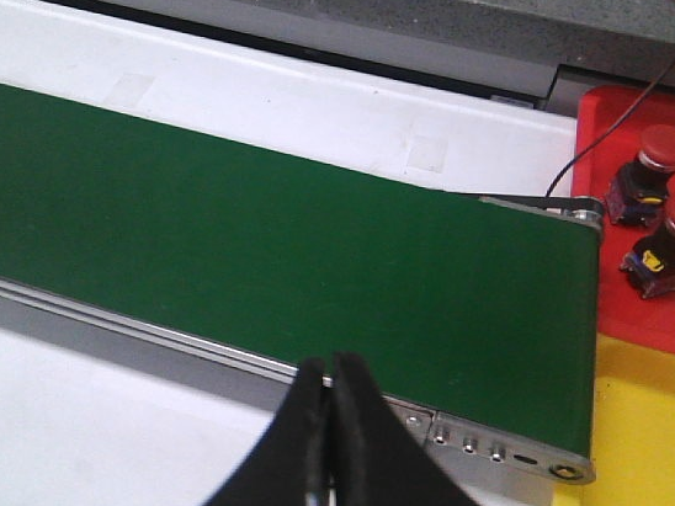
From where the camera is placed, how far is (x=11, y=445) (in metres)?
0.36

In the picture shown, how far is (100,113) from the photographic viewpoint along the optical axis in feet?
1.40

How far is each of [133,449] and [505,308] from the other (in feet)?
0.76

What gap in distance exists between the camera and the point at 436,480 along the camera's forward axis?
0.240ft

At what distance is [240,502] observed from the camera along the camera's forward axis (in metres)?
0.07

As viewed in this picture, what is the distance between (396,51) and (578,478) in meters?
0.40

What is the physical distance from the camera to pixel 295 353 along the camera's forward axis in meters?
0.32

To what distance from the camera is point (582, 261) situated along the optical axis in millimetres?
368

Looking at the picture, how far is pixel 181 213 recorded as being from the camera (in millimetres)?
377

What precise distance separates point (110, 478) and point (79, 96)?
0.35 m

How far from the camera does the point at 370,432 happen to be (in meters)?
0.09

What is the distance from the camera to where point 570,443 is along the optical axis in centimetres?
30.2

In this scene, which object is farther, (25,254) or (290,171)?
(290,171)

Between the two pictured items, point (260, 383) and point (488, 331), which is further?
point (260, 383)

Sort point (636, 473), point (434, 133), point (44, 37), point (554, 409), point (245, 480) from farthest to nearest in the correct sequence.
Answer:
1. point (44, 37)
2. point (434, 133)
3. point (636, 473)
4. point (554, 409)
5. point (245, 480)

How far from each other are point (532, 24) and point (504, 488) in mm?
350

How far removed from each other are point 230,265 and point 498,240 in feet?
0.53

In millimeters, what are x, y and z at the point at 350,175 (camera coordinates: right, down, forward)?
(9, -51, 400)

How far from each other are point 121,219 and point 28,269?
0.06 meters

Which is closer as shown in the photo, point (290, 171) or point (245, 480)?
point (245, 480)

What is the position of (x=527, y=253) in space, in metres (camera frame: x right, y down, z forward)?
(0.115, 0.000, 0.369)

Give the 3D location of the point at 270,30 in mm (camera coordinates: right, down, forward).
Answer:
(-65, -216, 582)

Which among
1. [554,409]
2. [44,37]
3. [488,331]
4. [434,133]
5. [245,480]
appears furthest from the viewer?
[44,37]
